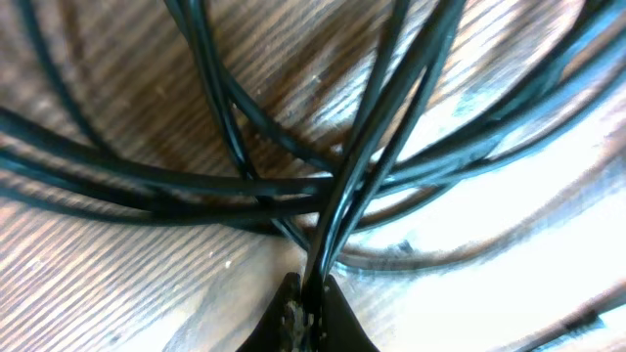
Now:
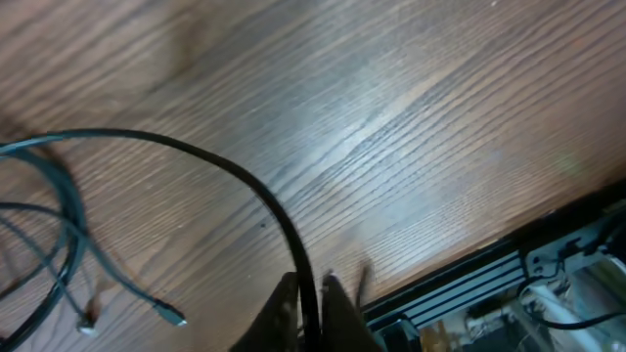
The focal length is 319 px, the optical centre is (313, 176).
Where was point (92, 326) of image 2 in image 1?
out of view
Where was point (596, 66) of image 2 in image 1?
out of view
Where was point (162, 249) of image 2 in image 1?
[196, 318]
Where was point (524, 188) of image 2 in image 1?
out of view
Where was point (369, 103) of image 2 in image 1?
out of view
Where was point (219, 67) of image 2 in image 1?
out of view
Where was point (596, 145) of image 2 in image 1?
out of view
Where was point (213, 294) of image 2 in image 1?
out of view
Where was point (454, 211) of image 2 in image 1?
out of view
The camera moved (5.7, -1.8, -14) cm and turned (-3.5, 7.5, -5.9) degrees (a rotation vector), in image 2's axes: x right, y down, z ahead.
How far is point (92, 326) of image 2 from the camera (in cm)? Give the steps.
Match in image 1: out of view, so can't triangulate
Depth by eye ≈ 29.5 cm
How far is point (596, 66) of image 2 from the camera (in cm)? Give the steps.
Match in image 1: out of view, so can't triangulate
Depth by eye ≈ 22.6 cm
